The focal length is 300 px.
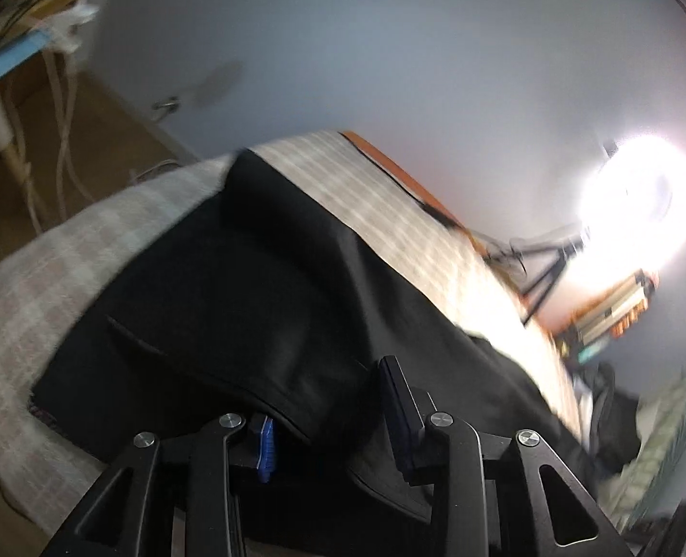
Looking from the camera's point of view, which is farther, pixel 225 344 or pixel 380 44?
pixel 380 44

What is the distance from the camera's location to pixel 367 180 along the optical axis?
0.40m

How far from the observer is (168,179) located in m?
0.20

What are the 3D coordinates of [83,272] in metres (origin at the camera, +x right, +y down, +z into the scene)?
(-0.149, -0.005, 0.121)

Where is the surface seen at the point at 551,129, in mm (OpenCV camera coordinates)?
(382, -274, 389)

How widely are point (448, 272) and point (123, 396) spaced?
1.190 feet

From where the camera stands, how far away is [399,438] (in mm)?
78

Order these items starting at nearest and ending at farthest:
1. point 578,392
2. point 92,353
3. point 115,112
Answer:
point 92,353 < point 578,392 < point 115,112

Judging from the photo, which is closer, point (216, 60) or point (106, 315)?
point (106, 315)

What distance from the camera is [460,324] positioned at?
0.31 m

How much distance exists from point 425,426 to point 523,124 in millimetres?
556

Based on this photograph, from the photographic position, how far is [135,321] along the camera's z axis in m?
0.12

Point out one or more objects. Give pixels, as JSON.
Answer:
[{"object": "bright lamp", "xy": [639, 199]}, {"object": "pale checked blanket", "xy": [23, 305]}]

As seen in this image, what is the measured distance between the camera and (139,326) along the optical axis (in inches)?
4.87

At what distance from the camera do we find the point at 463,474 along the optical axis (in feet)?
0.18

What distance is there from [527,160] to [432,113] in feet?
0.65

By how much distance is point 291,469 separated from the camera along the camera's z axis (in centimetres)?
10.4

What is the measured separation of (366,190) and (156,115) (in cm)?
79.5
